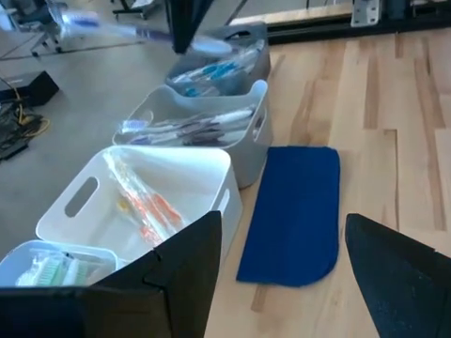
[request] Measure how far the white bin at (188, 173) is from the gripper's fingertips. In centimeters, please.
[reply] 28.1 centimeters
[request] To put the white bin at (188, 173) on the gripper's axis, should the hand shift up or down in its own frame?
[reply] down
